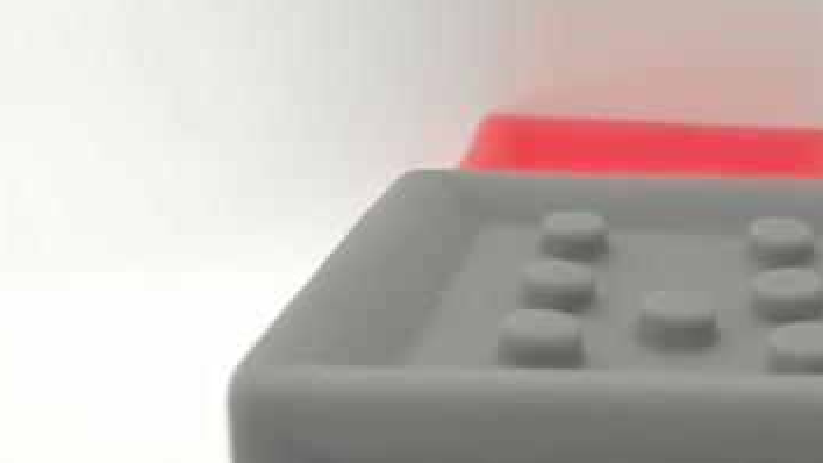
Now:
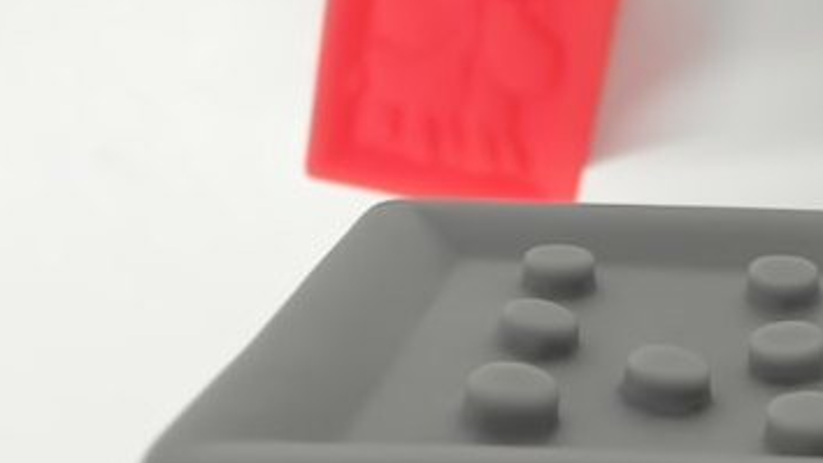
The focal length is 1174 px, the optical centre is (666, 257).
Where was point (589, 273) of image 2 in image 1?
moved
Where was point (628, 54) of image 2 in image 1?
out of view
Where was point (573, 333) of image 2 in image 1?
moved
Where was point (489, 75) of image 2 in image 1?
hidden
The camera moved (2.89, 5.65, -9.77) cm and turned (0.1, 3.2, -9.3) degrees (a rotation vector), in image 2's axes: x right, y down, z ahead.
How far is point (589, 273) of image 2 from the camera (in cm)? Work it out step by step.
In image 1: it moved, so can't triangulate
Depth by eye ~ 9.6 cm
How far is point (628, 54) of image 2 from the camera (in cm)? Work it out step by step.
In image 1: out of view, so can't triangulate
Depth by eye ~ 27.9 cm
